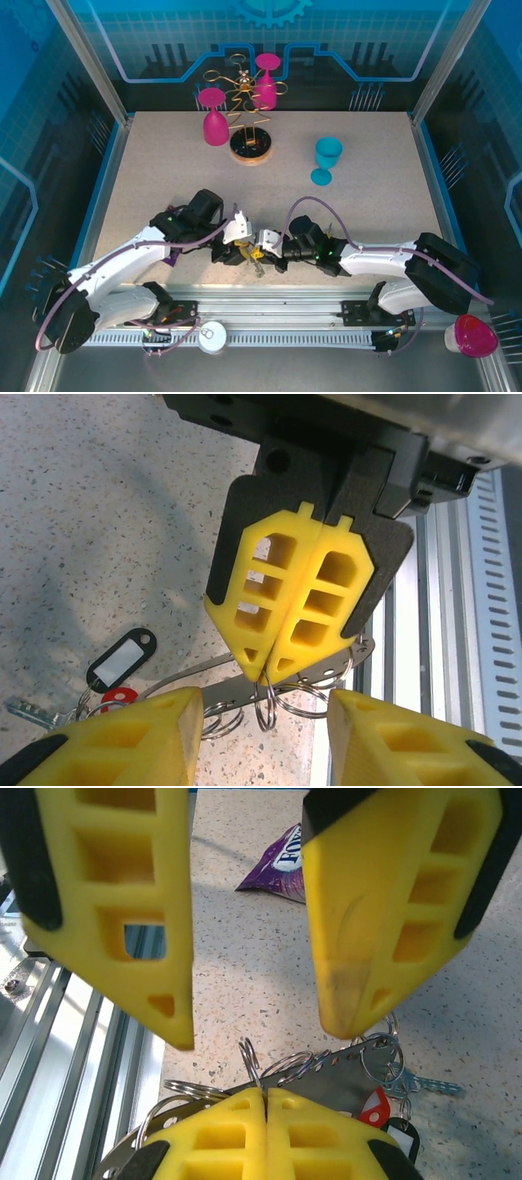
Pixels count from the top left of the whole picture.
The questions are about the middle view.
Q1. How far forward until the jaws are level with the aluminium rail at (481, 607) (centimetres)?
A1. 16.1

Q2. Along the approach axis only, how far from the fingertips to the black tag at (122, 659) (centimetres)?
A2. 9.3

Q3. Is the aluminium rail at (481, 607) right of the gripper or left of it?
A3. right

Q4. Please say whether the black tag at (122, 659) lies to the right of the robot's hand. True or false?
A4. false

